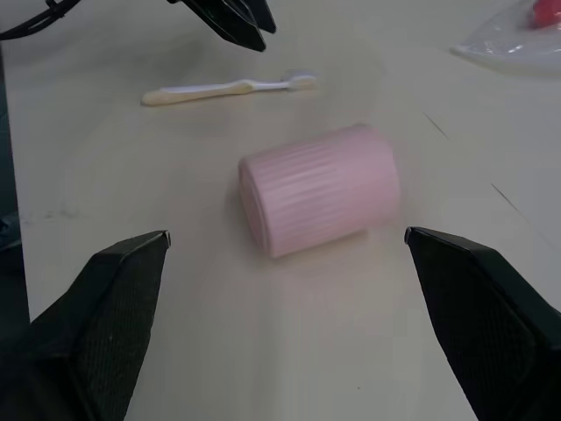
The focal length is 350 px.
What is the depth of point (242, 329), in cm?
22.1
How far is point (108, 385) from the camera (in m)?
0.063
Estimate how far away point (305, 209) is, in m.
0.214
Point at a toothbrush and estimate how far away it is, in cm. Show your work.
Location: (296, 81)
Endpoints: (143, 97), (316, 79)
Apparent size = sqrt((316 - 143)**2 + (97 - 79)**2) = 174 px
True size ~ 17.9 cm
Depth = focal length * true size / apparent size = 350 * 17.9 / 174 = 36.0 cm
